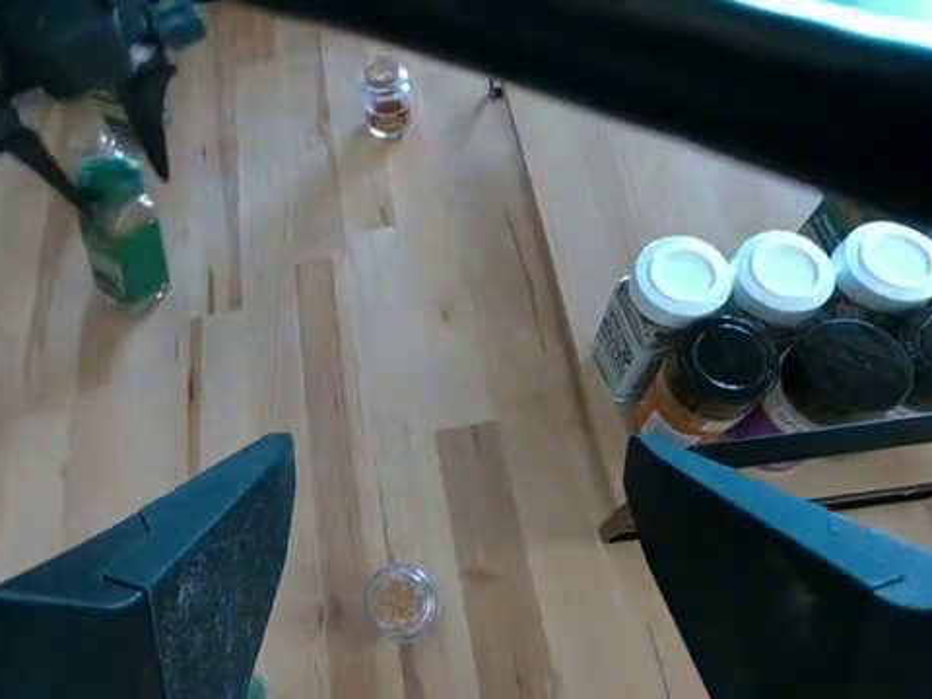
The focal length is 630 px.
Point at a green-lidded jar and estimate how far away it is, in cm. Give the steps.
Position in the image: (123, 233)
Endpoints: (81, 232), (154, 213)
Span in the image = sqrt((154 - 81)^2 + (232 - 213)^2) = 75 px
True span: about 5.1 cm
Depth = focal length * true span / span in the image = 630 * 5.1 / 75 = 42.8 cm
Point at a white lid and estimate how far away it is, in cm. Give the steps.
Position in the image: (684, 272)
Endpoints: (633, 270), (729, 294)
Span in the image = sqrt((729 - 633)^2 + (294 - 270)^2) = 99 px
True span: about 4.4 cm
Depth = focal length * true span / span in the image = 630 * 4.4 / 99 = 28.0 cm
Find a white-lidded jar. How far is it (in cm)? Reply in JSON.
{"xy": [890, 263], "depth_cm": 29.0}
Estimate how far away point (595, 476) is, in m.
0.41
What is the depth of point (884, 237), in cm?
29.6
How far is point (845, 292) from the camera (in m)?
0.30
